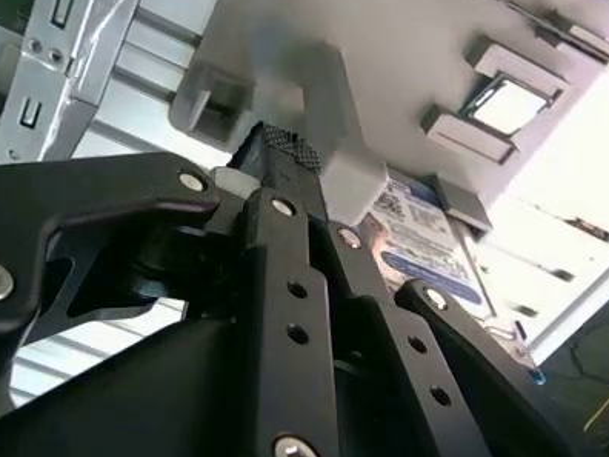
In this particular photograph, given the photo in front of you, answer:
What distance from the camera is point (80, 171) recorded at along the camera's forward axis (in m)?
0.100

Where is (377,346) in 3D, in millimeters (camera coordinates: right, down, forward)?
(11, 19, 100)

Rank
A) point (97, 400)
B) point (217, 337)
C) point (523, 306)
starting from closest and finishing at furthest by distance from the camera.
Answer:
point (97, 400)
point (217, 337)
point (523, 306)

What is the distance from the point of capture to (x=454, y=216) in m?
0.380

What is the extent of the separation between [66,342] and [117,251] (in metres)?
0.424

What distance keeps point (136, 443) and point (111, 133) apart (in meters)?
0.341

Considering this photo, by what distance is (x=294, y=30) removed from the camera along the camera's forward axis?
1.129ft

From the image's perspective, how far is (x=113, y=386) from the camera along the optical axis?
0.073 m

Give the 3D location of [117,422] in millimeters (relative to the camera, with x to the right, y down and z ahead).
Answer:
(-21, 22, 69)

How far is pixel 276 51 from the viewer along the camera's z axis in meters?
0.351

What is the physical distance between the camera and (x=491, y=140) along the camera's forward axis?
382mm

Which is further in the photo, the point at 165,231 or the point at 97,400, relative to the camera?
the point at 165,231

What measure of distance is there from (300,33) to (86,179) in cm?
26.9

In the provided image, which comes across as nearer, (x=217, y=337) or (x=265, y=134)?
(x=217, y=337)

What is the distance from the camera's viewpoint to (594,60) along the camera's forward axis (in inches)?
13.41

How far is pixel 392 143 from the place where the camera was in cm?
38.7

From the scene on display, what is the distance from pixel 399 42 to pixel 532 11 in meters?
0.073

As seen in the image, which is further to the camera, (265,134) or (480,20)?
(480,20)

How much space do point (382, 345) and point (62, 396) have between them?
5.0 centimetres

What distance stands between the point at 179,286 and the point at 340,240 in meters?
0.036

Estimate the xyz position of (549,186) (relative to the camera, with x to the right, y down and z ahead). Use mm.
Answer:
(162, -28, 425)

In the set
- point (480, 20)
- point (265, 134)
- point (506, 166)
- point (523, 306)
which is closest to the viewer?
point (265, 134)

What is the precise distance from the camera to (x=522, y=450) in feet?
0.347
